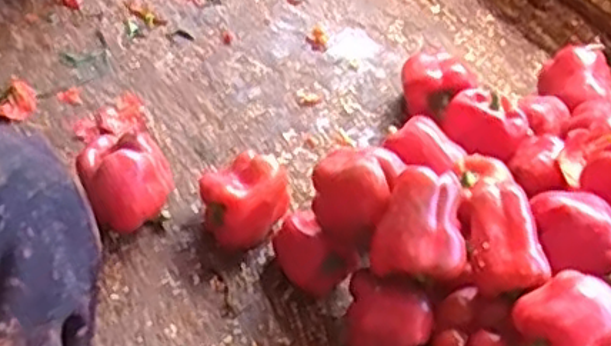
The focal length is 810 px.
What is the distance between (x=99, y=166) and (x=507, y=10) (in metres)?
0.77

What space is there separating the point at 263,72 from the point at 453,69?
26.8cm

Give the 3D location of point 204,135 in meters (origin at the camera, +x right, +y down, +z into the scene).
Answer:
(-0.128, -0.048, 1.029)

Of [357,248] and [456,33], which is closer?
[357,248]

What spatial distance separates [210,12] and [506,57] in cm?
45.4

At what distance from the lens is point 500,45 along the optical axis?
125.4cm

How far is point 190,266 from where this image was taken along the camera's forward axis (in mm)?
866

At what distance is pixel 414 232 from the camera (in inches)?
29.35

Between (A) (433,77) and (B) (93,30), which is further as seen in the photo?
(B) (93,30)

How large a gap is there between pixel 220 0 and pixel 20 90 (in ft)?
1.15

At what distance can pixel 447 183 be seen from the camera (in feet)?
2.55

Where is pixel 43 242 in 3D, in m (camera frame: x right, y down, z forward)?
(-0.108, 0.029, 0.335)

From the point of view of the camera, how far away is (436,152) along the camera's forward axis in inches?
36.84

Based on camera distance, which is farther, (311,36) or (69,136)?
(311,36)

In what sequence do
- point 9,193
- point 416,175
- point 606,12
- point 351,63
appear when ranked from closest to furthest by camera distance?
point 9,193
point 416,175
point 351,63
point 606,12

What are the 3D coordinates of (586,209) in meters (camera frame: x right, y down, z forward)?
(0.267, 0.035, 0.780)

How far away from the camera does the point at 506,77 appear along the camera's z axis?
1.19 meters

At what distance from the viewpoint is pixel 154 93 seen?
107.9 centimetres

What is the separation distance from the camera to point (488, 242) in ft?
2.51

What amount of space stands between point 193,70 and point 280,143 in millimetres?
183

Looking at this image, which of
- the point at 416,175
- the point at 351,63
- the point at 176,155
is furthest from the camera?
the point at 351,63

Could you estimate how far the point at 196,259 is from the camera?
87.5cm

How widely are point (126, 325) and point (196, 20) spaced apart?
55.7cm
